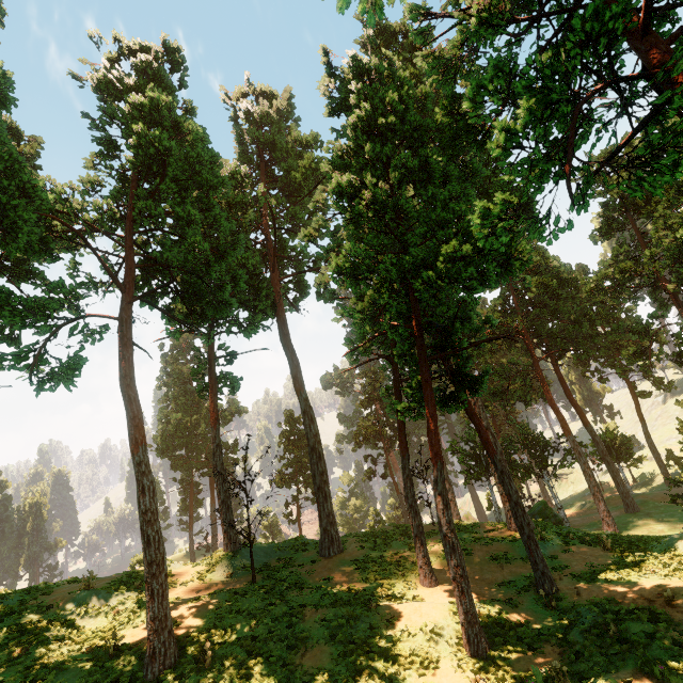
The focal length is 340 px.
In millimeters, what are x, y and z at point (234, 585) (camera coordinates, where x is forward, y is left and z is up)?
(17844, 5604, -12742)

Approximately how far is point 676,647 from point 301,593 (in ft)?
44.3

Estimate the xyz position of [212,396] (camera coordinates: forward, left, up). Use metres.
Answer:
(24.55, 9.24, -3.95)

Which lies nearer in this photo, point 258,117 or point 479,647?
point 479,647

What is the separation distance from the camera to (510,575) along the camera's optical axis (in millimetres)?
17016

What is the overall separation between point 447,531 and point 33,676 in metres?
14.8

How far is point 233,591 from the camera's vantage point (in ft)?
54.1

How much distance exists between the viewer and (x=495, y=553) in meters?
19.3

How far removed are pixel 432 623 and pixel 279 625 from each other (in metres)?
6.03

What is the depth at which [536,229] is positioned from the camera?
915 cm

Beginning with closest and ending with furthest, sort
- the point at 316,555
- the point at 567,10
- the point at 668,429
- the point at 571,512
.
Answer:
the point at 567,10, the point at 316,555, the point at 571,512, the point at 668,429

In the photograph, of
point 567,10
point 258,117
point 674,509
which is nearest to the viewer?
point 567,10

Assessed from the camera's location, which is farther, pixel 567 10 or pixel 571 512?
pixel 571 512

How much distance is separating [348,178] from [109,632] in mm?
19840

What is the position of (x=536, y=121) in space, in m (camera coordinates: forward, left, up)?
(7.19, -4.10, 4.64)

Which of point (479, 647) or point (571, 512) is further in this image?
point (571, 512)

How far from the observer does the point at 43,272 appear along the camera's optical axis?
22984 mm

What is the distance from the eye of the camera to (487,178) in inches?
971

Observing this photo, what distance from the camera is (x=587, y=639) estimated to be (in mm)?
10797

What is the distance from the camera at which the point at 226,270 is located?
79.9ft

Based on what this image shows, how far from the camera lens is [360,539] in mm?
23141

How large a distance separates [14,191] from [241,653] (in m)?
18.0

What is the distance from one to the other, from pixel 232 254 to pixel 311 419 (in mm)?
11985
